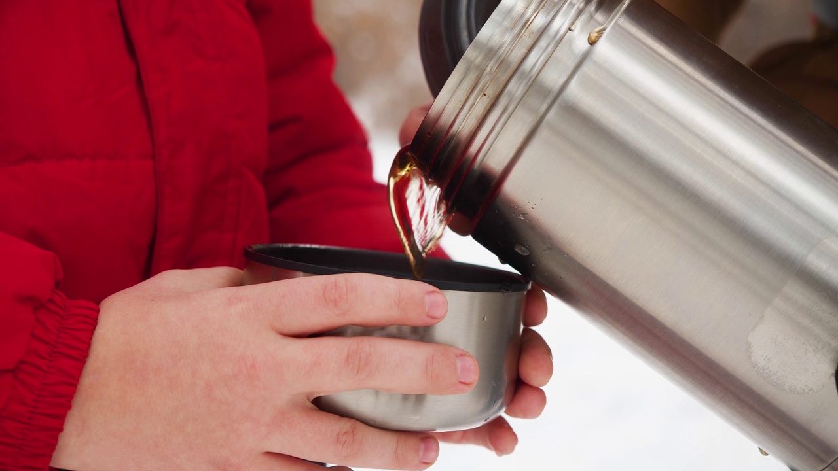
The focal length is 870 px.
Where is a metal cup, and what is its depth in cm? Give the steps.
Pixel: (460, 328)
Edge pixels: (246, 250), (515, 378)
Apparent size = √((515 - 246)² + (378 - 250)²) = 298 px
Actual size ≈ 8.4 cm
Distance from the camera = focal length × actual size / apparent size = 870 × 8.4 / 298 = 24.5 cm
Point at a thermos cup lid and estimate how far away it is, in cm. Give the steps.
Pixel: (385, 267)
Edge pixels: (245, 249), (529, 284)
Apparent size = √((529 - 245)² + (284 - 249)²) = 286 px
Actual size ≈ 9.9 cm
Distance from the camera = focal length × actual size / apparent size = 870 × 9.9 / 286 = 30.1 cm
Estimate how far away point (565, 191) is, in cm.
23.0
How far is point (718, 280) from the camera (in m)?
0.231
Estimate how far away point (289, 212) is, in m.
0.400
